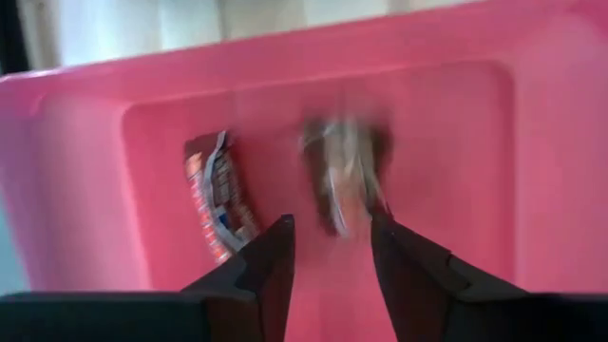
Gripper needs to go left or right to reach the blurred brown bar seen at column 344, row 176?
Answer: right
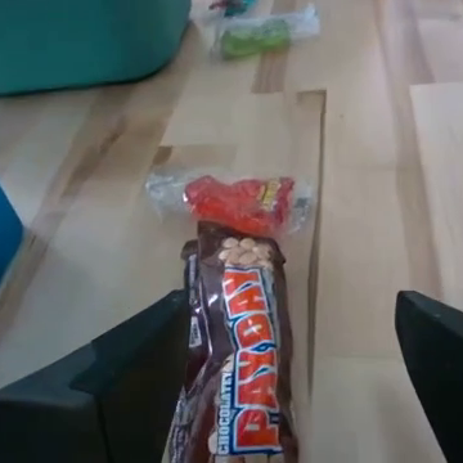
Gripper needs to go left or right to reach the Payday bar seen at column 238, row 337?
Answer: left
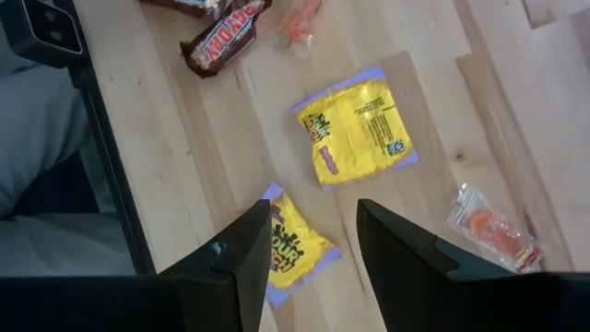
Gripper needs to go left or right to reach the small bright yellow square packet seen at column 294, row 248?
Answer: left
